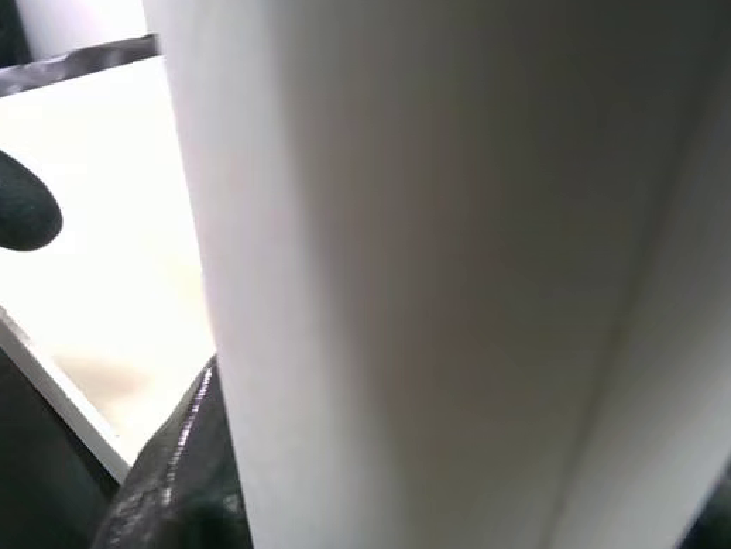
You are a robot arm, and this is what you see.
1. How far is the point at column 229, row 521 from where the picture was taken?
60 millimetres
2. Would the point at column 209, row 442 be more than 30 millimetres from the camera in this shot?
yes
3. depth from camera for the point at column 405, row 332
51 millimetres
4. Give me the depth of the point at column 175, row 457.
63 millimetres
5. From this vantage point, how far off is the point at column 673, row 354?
52 millimetres
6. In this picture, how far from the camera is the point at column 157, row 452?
65 millimetres
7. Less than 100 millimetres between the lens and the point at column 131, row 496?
yes
